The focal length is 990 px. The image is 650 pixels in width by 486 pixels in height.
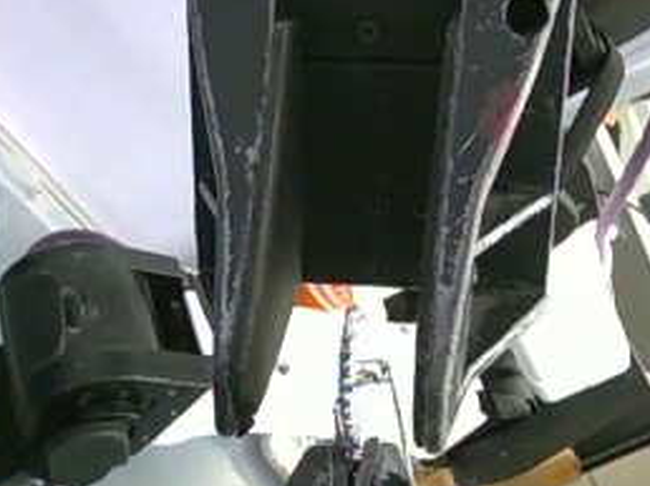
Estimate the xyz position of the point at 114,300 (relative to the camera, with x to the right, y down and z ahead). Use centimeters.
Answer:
(-8.4, 2.4, 39.4)

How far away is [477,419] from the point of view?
531 millimetres

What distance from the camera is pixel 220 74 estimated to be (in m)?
0.18

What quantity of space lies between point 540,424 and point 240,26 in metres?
0.41

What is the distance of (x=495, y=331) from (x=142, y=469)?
51.2cm

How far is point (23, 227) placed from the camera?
663mm

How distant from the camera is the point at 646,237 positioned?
943 millimetres

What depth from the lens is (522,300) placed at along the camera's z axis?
0.21m

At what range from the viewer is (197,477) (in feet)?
2.44

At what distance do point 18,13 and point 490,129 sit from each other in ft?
1.80

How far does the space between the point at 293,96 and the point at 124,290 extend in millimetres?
224

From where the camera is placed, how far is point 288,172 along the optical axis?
0.629ft

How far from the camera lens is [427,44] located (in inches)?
8.11

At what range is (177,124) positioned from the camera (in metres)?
0.74

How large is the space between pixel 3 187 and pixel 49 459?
328 mm

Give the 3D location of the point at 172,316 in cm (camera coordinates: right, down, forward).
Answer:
(-6.4, 3.1, 41.3)

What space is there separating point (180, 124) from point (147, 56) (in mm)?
64

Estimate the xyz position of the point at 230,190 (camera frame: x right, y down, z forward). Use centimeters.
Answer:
(-1.6, -0.9, 16.9)
